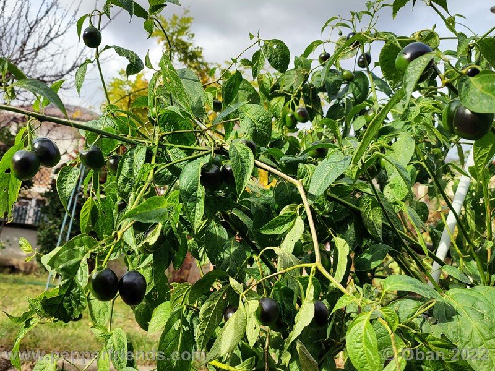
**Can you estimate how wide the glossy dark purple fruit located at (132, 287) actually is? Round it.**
1 inch.

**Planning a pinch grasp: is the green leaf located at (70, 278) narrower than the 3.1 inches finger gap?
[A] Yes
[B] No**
[A] Yes

